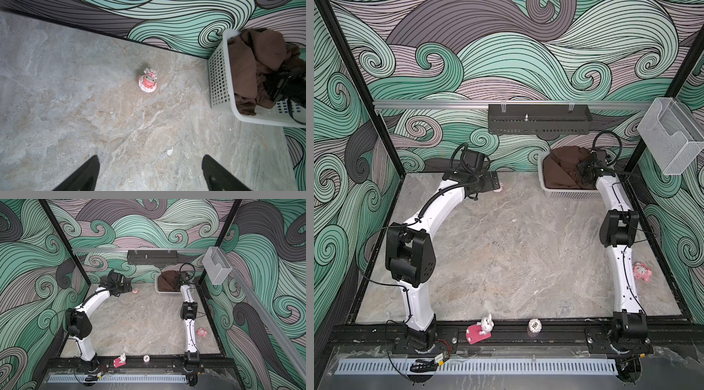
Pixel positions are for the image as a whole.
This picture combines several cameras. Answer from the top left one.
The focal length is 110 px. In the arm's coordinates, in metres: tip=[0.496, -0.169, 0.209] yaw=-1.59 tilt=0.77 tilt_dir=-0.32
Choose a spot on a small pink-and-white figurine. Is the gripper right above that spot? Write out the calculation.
Small pink-and-white figurine: at (147, 80)
Spot straight below the gripper: (128, 139)
Gap right in the image ≈ 0.041 m
Gap up in the image ≈ 0.141 m
Image right, in the arm's axes = (cos(yaw), sin(yaw)) = (cos(-1.59), sin(-1.59)) = (-0.019, -1.000)
Image up, in the arm's axes = (-sin(yaw), cos(yaw)) = (1.000, -0.019)
Move = gap right × image right + gap up × image up = 0.041 × (-0.019, -1.000) + 0.141 × (1.000, -0.019) = (0.140, -0.044) m
New position = tip + move = (0.496, -0.169) + (0.140, -0.044) = (0.636, -0.213) m
Length of the move = √(0.140² + (-0.044)²) = 0.147 m
Lined up (within 0.02 m)? 0.147 ≥ 0.02, so no
